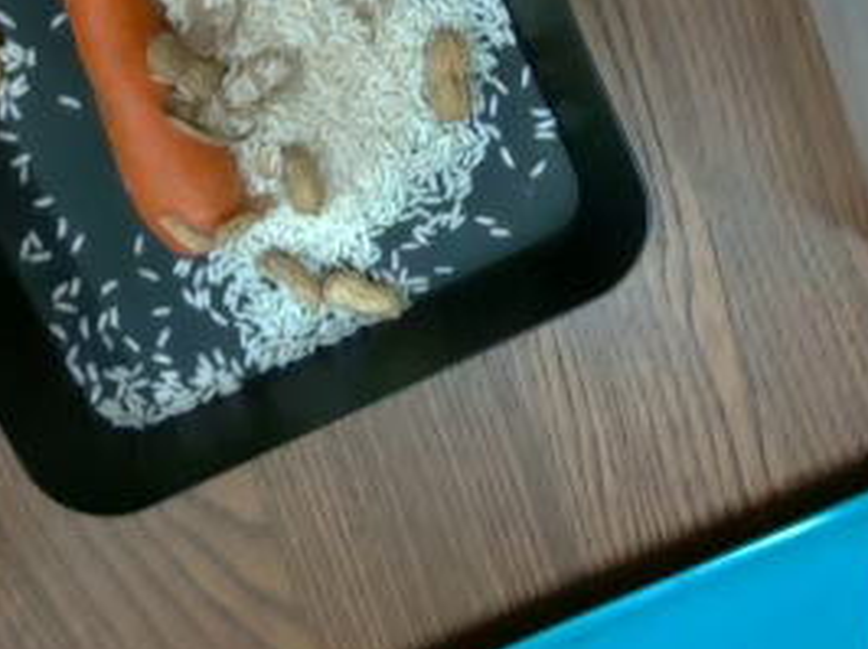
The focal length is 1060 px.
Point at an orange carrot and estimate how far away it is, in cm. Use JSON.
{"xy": [181, 181], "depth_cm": 30.4}
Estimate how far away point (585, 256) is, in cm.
32.8
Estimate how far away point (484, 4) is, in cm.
31.4
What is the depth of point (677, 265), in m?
0.33
